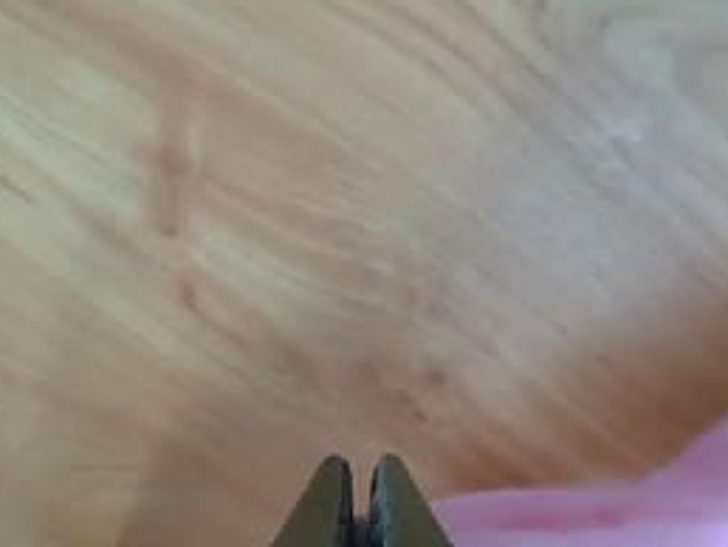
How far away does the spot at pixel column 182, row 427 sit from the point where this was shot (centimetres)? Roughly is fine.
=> Approx. 32 centimetres
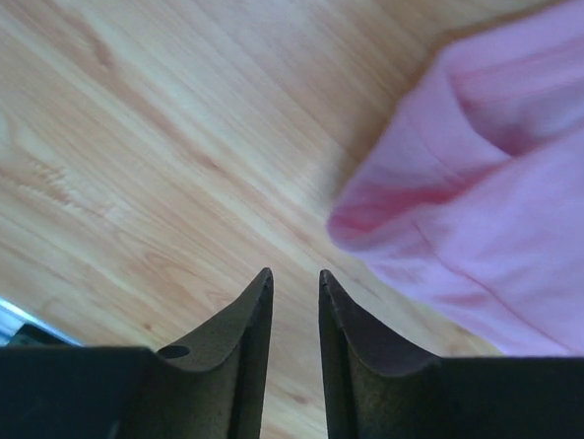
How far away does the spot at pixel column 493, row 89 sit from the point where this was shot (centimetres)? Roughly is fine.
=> Approx. 12 centimetres
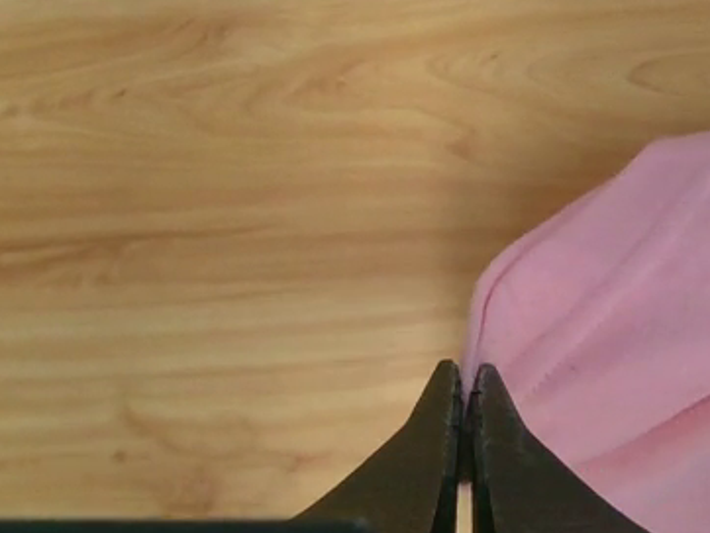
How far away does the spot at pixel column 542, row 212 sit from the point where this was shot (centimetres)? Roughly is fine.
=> Approx. 23 centimetres
